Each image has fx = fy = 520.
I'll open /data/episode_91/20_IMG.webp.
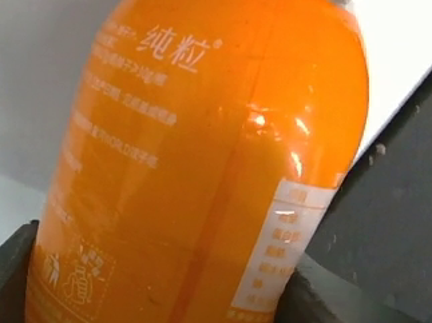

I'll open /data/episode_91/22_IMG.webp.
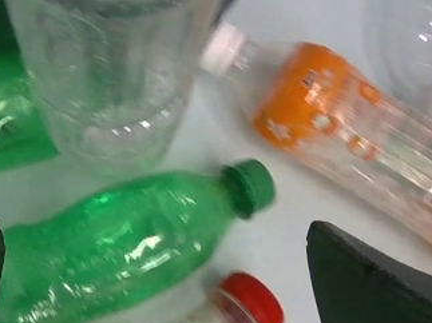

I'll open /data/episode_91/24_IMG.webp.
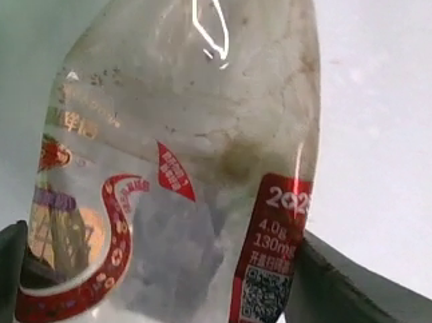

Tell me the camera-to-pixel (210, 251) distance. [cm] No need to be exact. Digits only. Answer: 12
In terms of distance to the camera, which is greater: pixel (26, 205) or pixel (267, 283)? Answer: pixel (26, 205)
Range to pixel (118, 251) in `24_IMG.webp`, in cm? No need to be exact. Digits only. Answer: 12
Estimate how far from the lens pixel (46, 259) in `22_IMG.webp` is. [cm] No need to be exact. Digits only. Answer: 23
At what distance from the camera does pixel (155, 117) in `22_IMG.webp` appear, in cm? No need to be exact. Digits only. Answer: 19
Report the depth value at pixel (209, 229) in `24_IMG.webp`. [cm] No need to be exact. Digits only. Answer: 12
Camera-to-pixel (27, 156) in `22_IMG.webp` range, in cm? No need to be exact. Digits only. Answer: 27
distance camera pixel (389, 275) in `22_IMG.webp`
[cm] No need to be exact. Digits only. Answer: 10
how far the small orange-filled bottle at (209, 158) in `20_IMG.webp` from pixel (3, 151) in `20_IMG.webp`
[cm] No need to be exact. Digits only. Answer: 10
